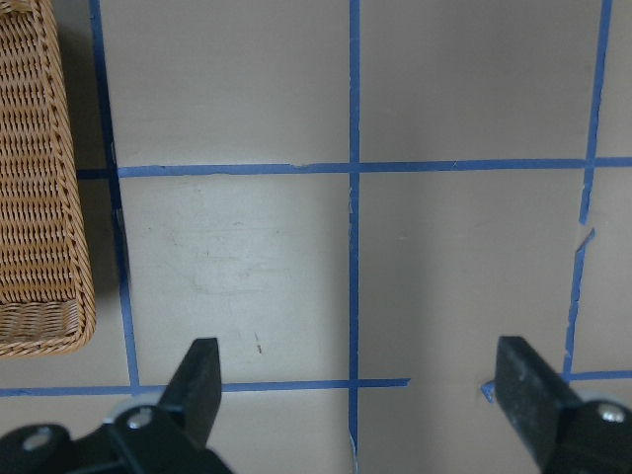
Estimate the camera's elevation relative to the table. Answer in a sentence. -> The lens's height over the table is 0.463 metres.
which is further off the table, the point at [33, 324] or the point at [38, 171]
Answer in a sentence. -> Of the point at [33, 324] and the point at [38, 171], the point at [33, 324] is higher.
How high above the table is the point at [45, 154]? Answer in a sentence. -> Relative to the table, the height of the point at [45, 154] is 0.015 metres.
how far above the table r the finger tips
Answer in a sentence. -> To bring its tips level with the table, the hand must descend 0.316 metres.
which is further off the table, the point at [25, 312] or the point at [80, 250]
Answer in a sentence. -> The one that's higher is the point at [80, 250].
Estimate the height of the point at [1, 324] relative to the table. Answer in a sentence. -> Measured up from the table, the point at [1, 324] is at 0.038 metres.
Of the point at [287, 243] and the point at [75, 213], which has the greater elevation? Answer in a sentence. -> The one that's higher is the point at [75, 213].
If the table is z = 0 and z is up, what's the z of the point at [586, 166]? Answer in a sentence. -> Measured up from the table, the point at [586, 166] is at 0.000 metres.
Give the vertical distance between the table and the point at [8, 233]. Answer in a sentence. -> Relative to the table, the height of the point at [8, 233] is 0.016 metres.
